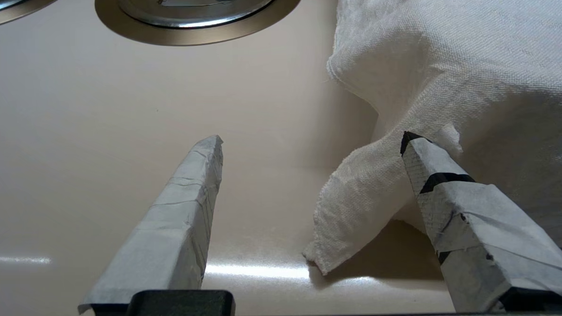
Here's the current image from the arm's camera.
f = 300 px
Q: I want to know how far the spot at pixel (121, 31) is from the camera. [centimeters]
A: 36.1 cm
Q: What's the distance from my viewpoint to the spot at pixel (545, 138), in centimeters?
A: 12.3 cm
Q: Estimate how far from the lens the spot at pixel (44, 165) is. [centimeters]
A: 25.9 cm
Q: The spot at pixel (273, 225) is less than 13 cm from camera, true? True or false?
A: false
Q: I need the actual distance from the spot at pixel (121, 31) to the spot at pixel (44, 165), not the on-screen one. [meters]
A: 0.187 m
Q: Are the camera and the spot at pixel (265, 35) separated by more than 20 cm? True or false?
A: true
